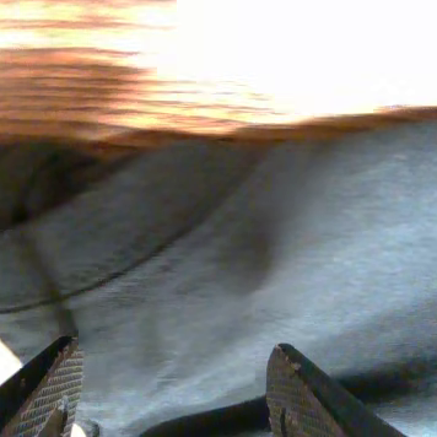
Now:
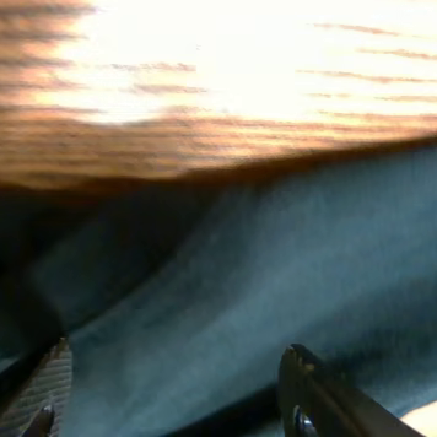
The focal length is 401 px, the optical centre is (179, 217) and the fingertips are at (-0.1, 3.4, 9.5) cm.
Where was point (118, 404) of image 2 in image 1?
[150, 372]
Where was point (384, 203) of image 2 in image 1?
out of view
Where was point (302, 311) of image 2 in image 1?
[371, 298]
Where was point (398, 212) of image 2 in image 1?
out of view
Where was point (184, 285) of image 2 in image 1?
[218, 253]
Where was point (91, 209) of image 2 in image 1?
[124, 161]
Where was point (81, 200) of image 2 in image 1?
[121, 152]
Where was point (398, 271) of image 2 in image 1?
out of view
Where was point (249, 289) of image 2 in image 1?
[298, 266]
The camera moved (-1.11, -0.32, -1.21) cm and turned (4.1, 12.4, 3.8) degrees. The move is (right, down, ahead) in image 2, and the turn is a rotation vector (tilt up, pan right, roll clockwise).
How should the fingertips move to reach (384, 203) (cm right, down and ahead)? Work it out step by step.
Same point in image 1: out of view, so can't triangulate
Depth ≈ 13.8 cm
Right of the camera = (x - centre x) × depth / focal length = (384 - 179) × 13.8 / 401 = 7.1 cm
Down from the camera = (y - centre y) × depth / focal length = (203 - 217) × 13.8 / 401 = -0.5 cm
Offset = (right, down, depth) - fingertips = (7.1, -0.5, 13.8) - (-0.1, 3.4, 9.5) = (7.2, -3.9, 4.3) cm
Is that point where the fingertips would close? no
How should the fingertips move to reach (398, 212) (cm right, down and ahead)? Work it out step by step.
Same point in image 1: out of view, so can't triangulate
Depth ≈ 14.1 cm
Right of the camera = (x - centre x) × depth / focal length = (398 - 179) × 14.1 / 401 = 7.7 cm
Down from the camera = (y - centre y) × depth / focal length = (212 - 217) × 14.1 / 401 = -0.2 cm
Offset = (right, down, depth) - fingertips = (7.7, -0.2, 14.1) - (-0.1, 3.4, 9.5) = (7.8, -3.6, 4.6) cm
Is that point where the fingertips would close? no
